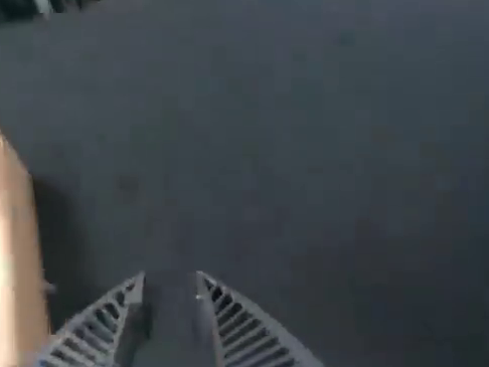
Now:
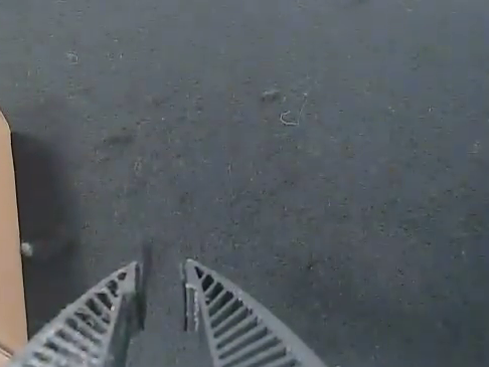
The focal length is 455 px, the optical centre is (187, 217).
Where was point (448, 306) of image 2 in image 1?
[394, 311]
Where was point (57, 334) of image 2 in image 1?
on the gripper
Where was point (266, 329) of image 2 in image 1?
on the gripper
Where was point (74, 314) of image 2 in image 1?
on the gripper
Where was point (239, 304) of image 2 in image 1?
on the gripper
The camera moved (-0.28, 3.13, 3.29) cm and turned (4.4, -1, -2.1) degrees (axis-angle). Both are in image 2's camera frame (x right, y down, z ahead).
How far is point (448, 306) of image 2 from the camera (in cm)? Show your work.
In image 1: (394, 311)
Lens distortion: small
With the camera's turn undone = (394, 311) rotated by (-4.4, 1, 2.1) degrees = (404, 357)
Disparity in y = 357 - 306 = 51 px
Pixels from centre = 357 - 217 = 140 px
Depth = (focal length · move down - pixels from centre · move ahead) / disparity = (455 · 3.13 - 140 · 3.29) / 51 = (1424.15 - 460.6) / 51 = 963.55 / 51 = 18.9 cm
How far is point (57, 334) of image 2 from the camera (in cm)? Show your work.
In image 1: it moves with the camera, so can't triangulate
Depth ≈ 10.3 cm
